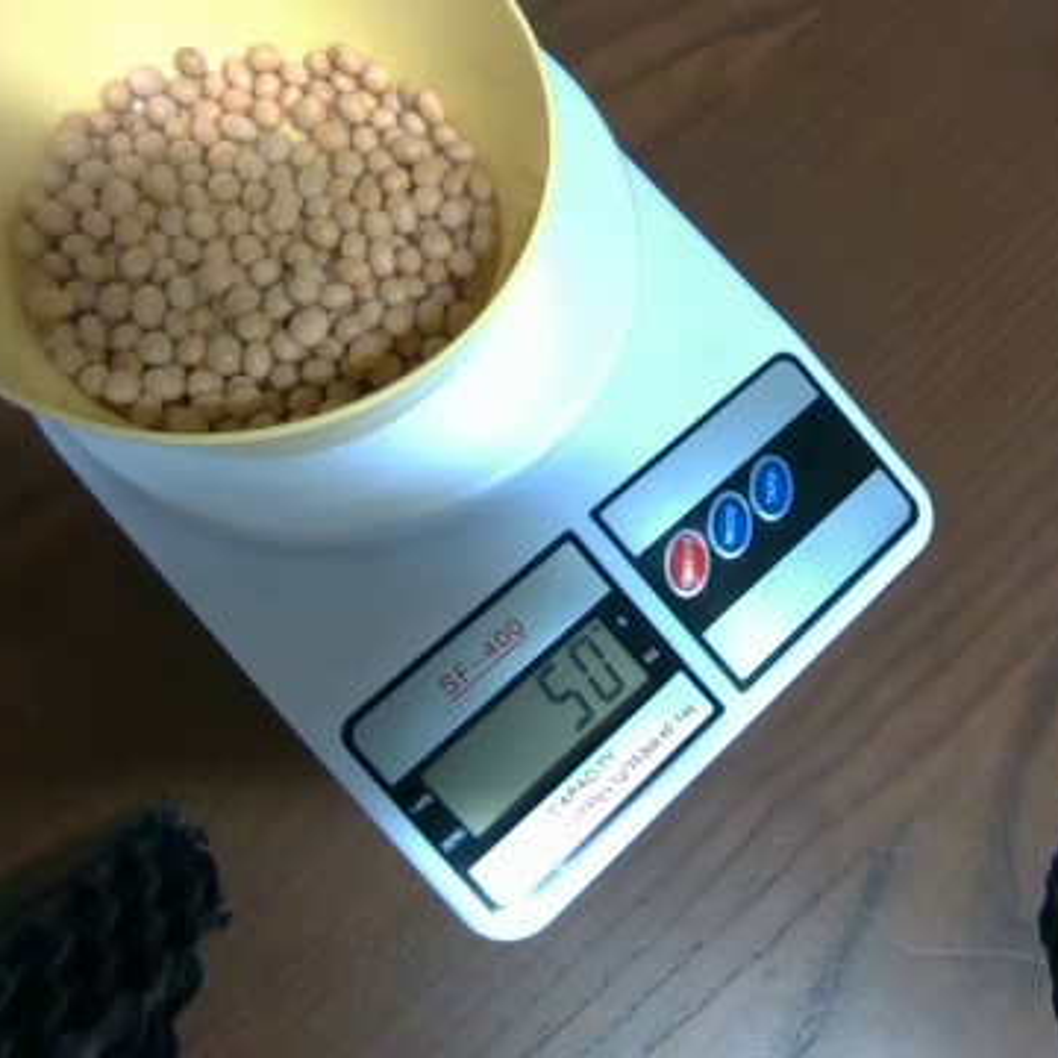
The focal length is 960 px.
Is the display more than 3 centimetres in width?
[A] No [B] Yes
A
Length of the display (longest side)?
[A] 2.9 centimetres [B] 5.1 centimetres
B
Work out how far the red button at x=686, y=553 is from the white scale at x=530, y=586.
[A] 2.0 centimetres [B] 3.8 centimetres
B
